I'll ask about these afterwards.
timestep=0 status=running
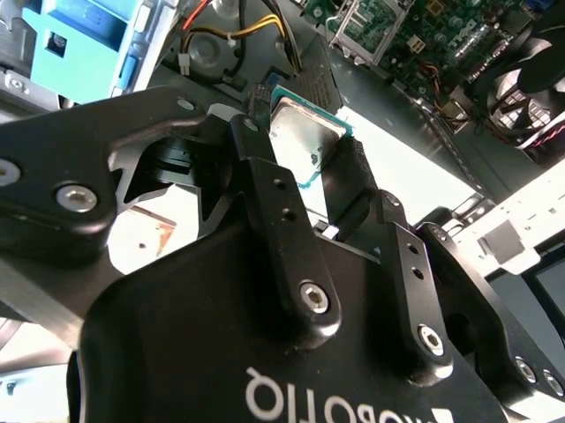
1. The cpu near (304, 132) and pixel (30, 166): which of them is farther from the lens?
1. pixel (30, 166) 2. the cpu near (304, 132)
2
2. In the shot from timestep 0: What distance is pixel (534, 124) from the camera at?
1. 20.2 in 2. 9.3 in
2
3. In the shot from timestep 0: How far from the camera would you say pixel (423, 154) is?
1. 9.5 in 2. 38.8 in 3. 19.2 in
1
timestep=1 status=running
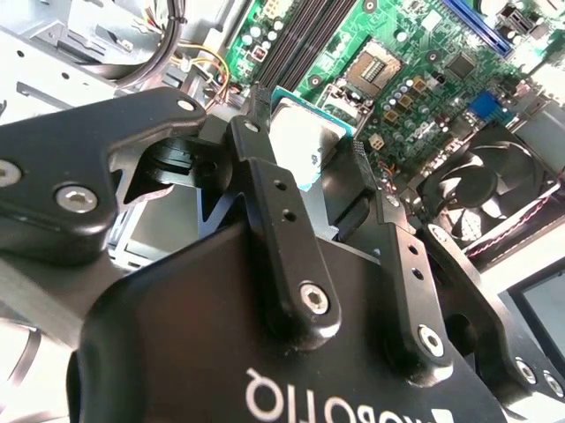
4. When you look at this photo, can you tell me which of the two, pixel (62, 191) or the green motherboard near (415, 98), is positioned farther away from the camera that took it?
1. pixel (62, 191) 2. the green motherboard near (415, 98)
2
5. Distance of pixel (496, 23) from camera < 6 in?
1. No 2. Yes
1
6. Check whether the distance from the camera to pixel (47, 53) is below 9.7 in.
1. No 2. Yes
2
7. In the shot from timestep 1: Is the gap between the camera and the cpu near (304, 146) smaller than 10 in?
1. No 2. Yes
2
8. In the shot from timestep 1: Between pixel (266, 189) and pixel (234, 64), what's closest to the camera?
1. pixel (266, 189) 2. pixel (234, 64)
1
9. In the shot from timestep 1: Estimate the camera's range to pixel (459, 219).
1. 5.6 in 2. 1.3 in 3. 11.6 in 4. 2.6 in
3
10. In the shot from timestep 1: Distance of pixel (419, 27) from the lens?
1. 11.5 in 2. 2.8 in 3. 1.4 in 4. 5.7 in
1
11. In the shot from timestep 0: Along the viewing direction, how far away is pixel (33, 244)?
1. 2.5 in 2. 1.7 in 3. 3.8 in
1
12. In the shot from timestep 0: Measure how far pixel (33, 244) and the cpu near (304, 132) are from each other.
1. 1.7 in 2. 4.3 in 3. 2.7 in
2
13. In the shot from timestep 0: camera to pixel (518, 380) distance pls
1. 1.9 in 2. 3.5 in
2
